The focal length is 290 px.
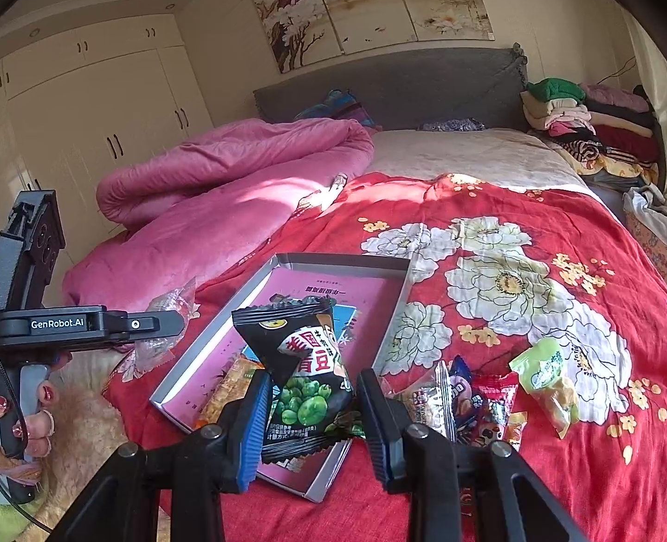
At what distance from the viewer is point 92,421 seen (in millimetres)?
221

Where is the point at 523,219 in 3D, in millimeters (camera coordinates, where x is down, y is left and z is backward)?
(-107, -357, -446)

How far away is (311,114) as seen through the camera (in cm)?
191.1

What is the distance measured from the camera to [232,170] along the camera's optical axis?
77.5 cm

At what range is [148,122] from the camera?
1.90 m

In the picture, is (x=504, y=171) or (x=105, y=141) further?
(x=105, y=141)

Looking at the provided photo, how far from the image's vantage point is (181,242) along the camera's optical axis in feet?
1.59

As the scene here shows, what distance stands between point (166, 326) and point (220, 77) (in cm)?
300.2

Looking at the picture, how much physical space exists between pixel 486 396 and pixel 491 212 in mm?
431

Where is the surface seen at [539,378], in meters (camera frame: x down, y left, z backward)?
(0.082, -0.173, -0.178)

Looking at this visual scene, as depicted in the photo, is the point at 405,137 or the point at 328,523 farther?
the point at 405,137

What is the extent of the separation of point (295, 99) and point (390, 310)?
7.310 ft

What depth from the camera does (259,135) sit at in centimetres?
89.1

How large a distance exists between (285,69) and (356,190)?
2.11 metres

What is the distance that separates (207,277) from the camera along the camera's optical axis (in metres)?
0.48

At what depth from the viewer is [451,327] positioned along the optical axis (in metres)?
0.29
